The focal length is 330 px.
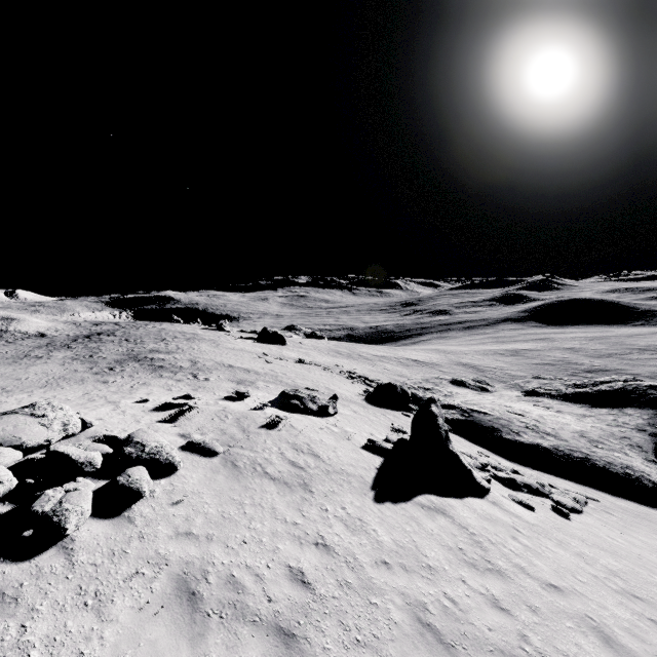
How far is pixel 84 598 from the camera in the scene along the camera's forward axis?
5.02 meters

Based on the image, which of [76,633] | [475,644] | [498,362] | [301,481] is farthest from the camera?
[498,362]

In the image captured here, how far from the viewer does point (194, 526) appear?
23.1 feet

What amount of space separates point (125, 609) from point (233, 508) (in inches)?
114

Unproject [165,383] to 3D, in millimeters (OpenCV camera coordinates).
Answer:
(-10804, 3647, 21812)

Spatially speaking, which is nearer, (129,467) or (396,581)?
(396,581)

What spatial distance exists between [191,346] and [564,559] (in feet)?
126

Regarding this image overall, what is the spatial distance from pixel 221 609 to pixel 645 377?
6564cm

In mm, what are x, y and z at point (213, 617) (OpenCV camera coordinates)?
(-1850, 4629, 5262)

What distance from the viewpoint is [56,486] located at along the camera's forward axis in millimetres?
7227

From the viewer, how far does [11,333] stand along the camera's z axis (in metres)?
52.2

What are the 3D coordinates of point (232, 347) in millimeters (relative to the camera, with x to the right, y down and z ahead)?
(-12518, 2477, 42844)

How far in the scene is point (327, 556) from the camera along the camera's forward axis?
7.11 m

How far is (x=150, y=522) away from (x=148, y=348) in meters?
34.8

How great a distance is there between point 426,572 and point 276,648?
384 cm

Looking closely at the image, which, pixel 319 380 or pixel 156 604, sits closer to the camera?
pixel 156 604

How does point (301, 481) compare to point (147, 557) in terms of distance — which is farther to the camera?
point (301, 481)

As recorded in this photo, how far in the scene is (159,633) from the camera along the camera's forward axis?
4840 millimetres

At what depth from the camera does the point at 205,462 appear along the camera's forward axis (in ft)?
31.0

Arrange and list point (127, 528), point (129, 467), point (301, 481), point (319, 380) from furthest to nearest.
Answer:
point (319, 380) > point (301, 481) > point (129, 467) > point (127, 528)

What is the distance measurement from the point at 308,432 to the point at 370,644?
7972mm

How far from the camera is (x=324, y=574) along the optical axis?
664 centimetres

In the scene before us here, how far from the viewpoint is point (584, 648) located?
6.42 m
